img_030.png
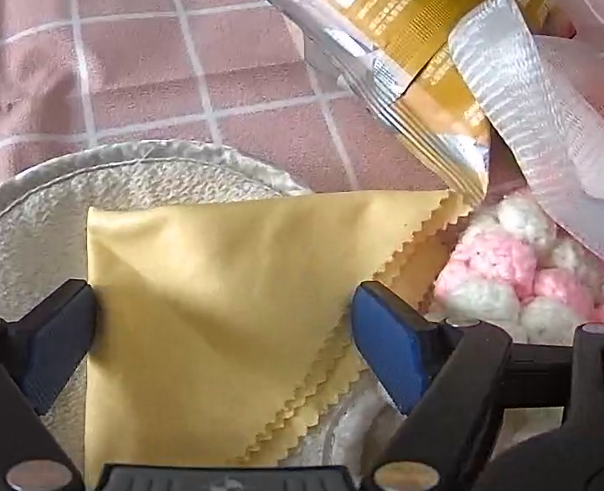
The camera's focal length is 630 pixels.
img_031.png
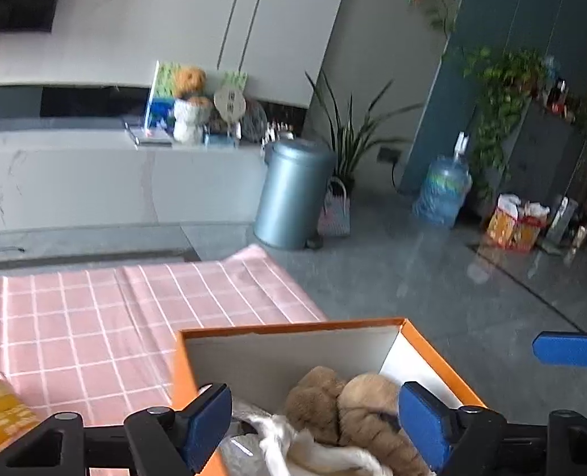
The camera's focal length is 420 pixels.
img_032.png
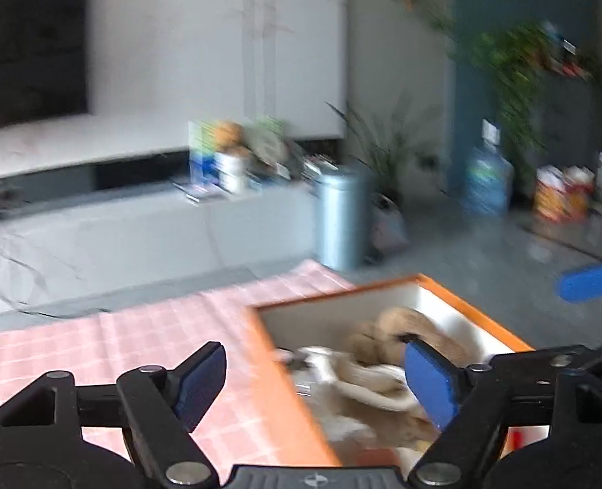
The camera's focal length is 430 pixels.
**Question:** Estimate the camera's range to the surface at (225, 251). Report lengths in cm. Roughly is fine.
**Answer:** 176 cm.

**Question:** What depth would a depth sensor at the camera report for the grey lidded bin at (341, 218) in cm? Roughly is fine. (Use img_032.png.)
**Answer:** 171 cm.

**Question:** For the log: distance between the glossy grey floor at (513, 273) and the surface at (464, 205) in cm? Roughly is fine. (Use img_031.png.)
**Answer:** 69 cm.

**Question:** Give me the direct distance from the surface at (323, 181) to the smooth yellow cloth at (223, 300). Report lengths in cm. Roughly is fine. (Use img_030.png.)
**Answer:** 6 cm.

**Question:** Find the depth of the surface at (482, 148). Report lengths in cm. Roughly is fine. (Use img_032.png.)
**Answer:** 253 cm.

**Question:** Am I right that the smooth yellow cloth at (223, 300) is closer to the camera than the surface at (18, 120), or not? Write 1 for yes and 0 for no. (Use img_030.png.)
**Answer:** 1

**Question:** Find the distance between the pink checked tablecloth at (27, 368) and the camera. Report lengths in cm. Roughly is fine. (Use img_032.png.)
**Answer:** 47 cm.

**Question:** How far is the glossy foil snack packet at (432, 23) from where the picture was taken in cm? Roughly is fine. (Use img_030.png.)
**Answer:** 17 cm.

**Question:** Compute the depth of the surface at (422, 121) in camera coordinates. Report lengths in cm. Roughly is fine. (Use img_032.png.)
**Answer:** 232 cm.

